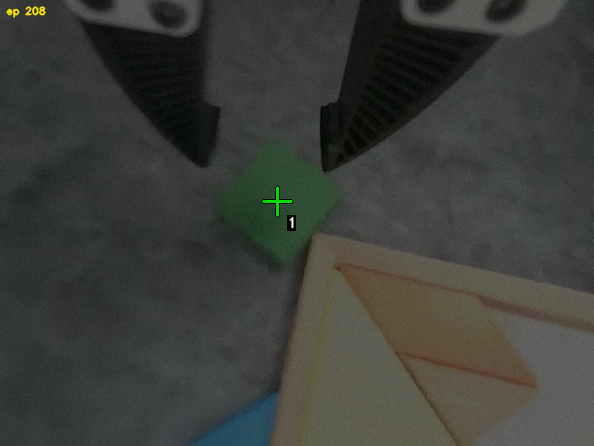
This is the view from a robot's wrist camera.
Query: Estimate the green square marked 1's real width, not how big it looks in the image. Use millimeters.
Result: 36mm.
